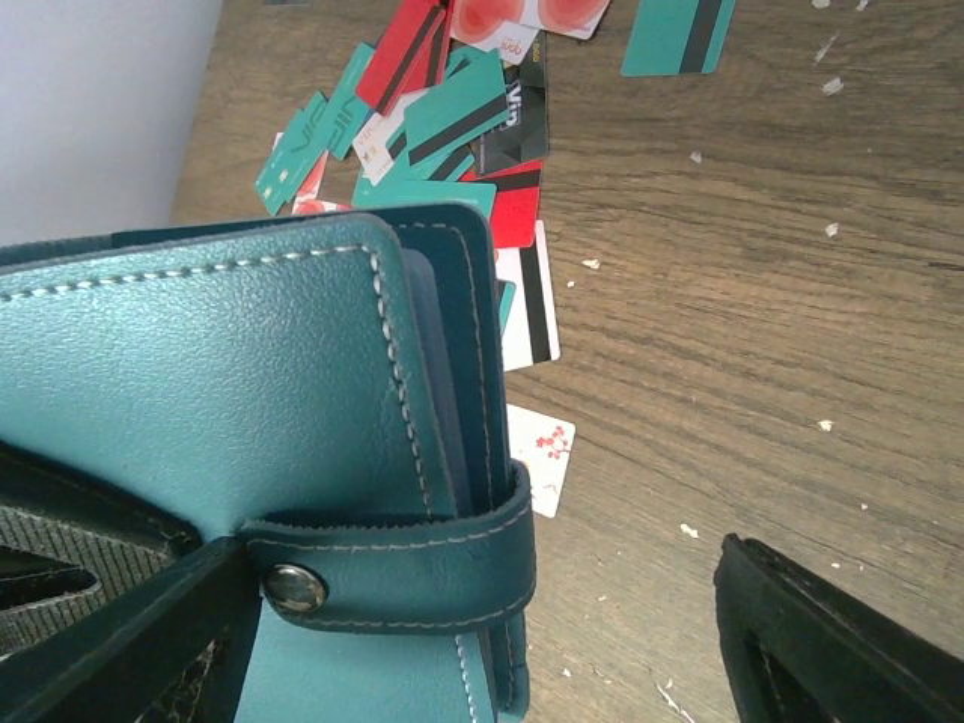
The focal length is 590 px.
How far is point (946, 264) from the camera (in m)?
0.231
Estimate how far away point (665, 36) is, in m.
0.314
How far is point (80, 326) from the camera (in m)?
0.075
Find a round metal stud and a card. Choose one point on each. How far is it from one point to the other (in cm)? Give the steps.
Round metal stud: at (292, 586), depth ~ 8.8 cm
Card: at (678, 36), depth ~ 30.9 cm
Offset in the image plane ~ 24.6 cm
Depth offset = 30.9 - 8.8 = 22.1 cm
Total distance = sqrt(offset in the image plane**2 + depth offset**2) = sqrt(24.6**2 + 22.1**2) = 33.1 cm
